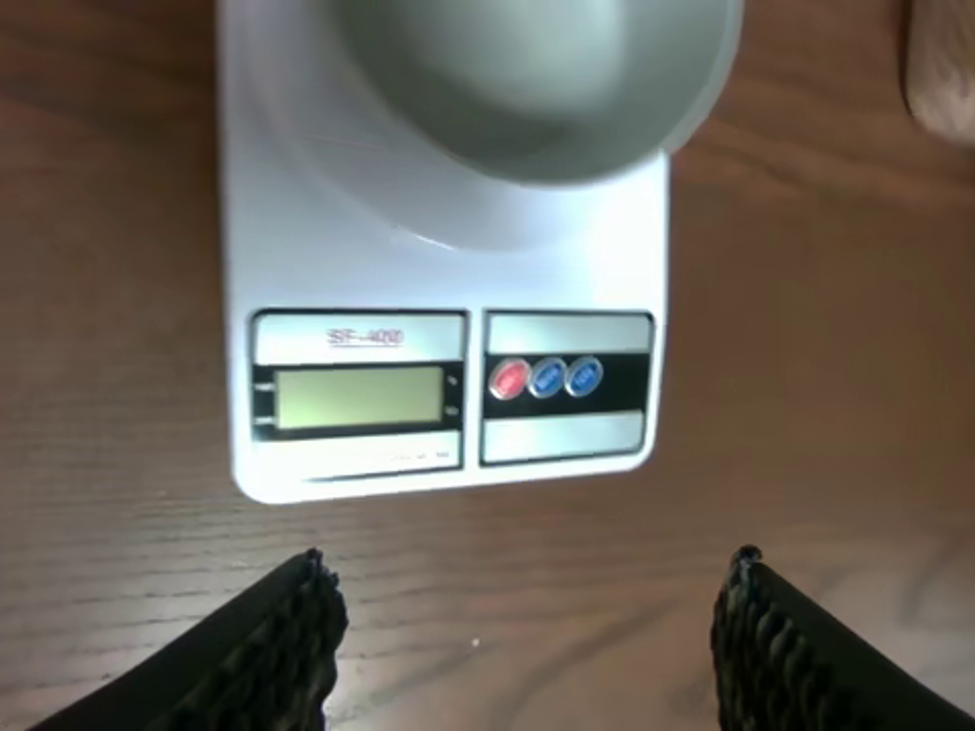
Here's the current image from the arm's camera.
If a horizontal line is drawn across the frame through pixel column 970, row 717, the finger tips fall above it.
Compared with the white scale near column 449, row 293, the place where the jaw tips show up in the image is lower.
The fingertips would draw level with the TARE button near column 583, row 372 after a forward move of 145 mm.
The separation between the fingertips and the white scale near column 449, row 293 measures 136 mm.
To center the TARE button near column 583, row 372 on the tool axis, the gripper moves 19 mm to the right and 36 mm down.
